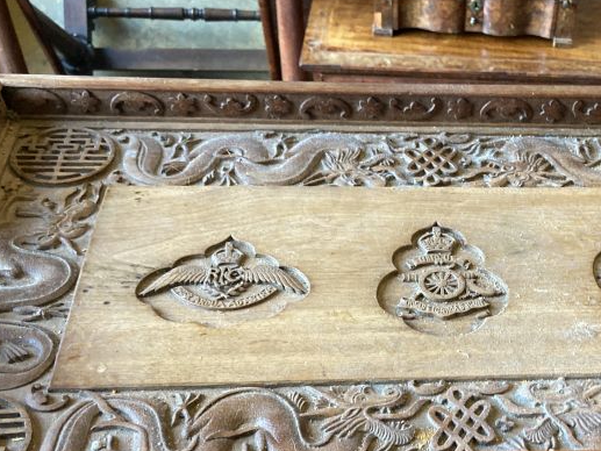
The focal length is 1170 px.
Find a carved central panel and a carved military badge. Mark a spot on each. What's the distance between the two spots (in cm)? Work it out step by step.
Carved central panel: pixel (424, 290), depth ≈ 87.3 cm
Carved military badge: pixel (228, 278), depth ≈ 86.7 cm
Gap across the image ≈ 14.6 cm
Depth gap = 87.3 − 86.7 = 0.6 cm
Straight-line distance = √(gap across the image² + depth gap²) = √(14.6² + 0.6²) = 14.6 cm
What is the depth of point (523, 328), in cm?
85.5
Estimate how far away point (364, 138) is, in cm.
100.8
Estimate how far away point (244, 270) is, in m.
0.87
